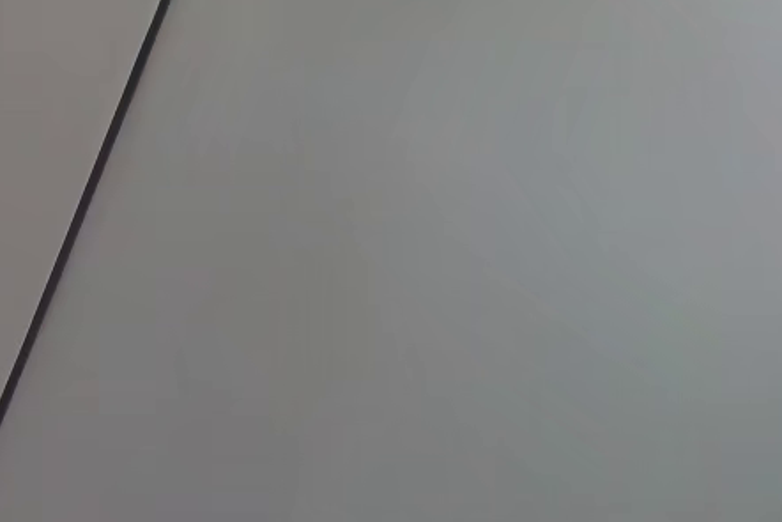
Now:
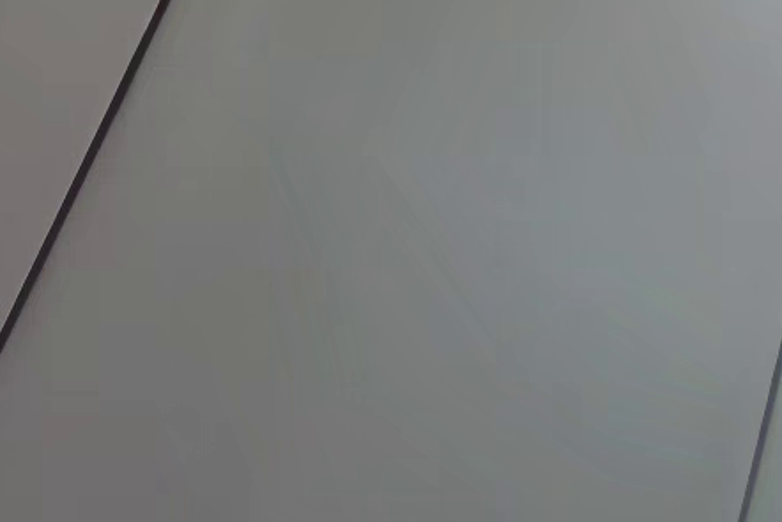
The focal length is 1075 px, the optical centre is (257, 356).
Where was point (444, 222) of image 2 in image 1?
[479, 202]
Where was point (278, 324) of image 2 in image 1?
[310, 323]
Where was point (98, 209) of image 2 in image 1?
[112, 215]
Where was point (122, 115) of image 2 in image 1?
[132, 114]
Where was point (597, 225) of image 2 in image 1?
[640, 193]
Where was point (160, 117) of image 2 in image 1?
[171, 113]
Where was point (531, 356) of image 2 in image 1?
[579, 338]
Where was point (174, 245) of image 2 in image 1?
[195, 247]
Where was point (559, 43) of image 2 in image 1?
[588, 3]
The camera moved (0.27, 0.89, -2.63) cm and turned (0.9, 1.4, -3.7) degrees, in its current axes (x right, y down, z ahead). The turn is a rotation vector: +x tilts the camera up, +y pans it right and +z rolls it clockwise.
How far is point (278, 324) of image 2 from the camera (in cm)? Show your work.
Match in image 1: (310, 323)
Lens distortion: small
With the camera's turn undone = (310, 323) rotated by (-0.9, -1.4, 3.7) degrees = (285, 343)
Disparity in y = 343 - 324 = 19 px
Pixels from centre = 343 - 356 = -13 px
Depth = (focal length × move down - pixels from centre × move ahead) / disparity = (1075 × 0.89 - (-13) × (-2.63)) / 19 = (956.75 - 34.19) / 19 = 922.56 / 19 = 48.6 cm
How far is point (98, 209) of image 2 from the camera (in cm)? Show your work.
Match in image 1: (112, 215)
Lens distortion: small
With the camera's turn undone = (112, 215) rotated by (-0.9, -1.4, 3.7) degrees = (94, 222)
Disparity in y = 222 - 209 = 13 px
Pixels from centre = 222 - 356 = -134 px
Depth = (focal length × move down - pixels from centre × move ahead) / disparity = (1075 × 0.89 - (-134) × (-2.63)) / 13 = (956.75 - 352.42) / 13 = 604.33 / 13 = 46.5 cm
